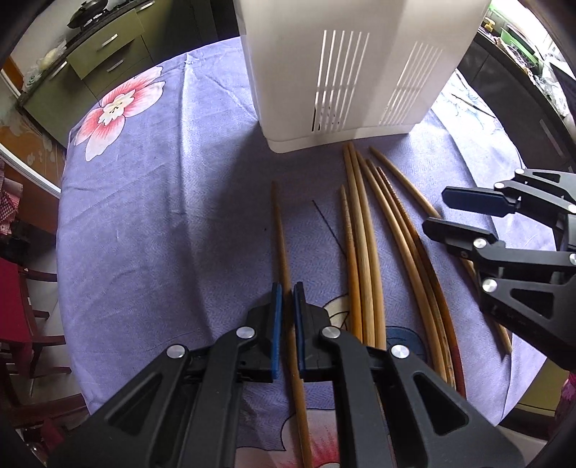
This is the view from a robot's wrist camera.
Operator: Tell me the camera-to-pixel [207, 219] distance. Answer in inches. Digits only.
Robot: 5.7
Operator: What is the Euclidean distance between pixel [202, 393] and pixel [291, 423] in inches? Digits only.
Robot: 3.9
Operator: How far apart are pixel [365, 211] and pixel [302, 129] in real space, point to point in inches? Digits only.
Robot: 2.7
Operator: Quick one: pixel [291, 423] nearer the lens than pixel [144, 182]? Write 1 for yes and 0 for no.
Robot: 1
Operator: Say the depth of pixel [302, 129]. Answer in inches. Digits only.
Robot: 5.3
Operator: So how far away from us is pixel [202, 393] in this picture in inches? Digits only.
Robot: 2.0
